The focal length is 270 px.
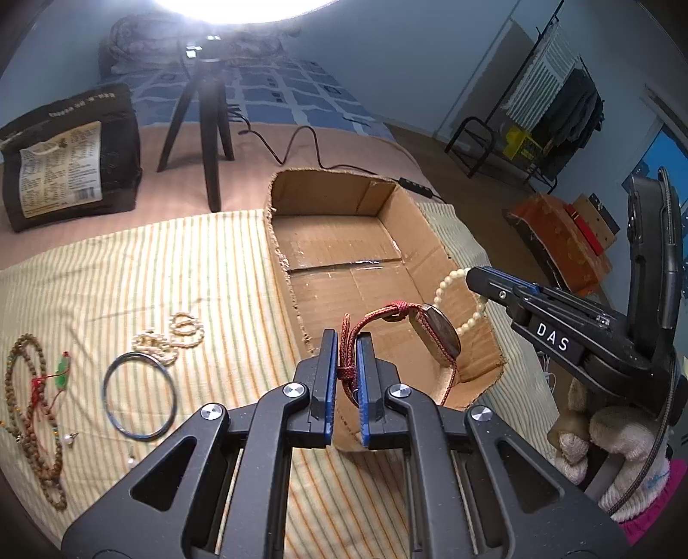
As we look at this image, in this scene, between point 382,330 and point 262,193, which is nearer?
point 382,330

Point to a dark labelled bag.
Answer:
[69,159]

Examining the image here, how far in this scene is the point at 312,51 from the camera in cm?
109.8

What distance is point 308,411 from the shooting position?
0.230 feet

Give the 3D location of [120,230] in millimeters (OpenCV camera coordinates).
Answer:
(-251, -46, 215)

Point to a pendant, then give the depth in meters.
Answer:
(439, 336), 0.117 meters

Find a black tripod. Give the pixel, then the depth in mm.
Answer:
(202, 125), 223 mm

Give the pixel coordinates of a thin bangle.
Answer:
(140, 396)

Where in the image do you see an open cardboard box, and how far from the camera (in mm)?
(344, 254), 294 mm

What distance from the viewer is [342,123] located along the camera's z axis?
58.4cm

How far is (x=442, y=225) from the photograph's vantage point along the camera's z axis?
1.345 ft

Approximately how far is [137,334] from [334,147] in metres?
0.433

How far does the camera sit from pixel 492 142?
54.35 inches

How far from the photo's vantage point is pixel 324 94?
2.372 feet

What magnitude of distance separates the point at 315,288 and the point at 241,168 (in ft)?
0.726

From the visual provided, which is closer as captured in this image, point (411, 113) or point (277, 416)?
point (277, 416)

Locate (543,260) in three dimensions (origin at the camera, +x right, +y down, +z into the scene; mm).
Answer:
(1186, -65, 1256)

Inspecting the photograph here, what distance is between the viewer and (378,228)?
1.117 feet

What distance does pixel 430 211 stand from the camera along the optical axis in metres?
0.429

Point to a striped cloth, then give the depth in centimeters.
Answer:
[151,275], 20.1 centimeters

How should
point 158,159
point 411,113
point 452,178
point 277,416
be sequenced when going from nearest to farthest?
point 277,416, point 158,159, point 452,178, point 411,113

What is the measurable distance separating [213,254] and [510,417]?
389 millimetres

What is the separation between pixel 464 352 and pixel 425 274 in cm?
9.8
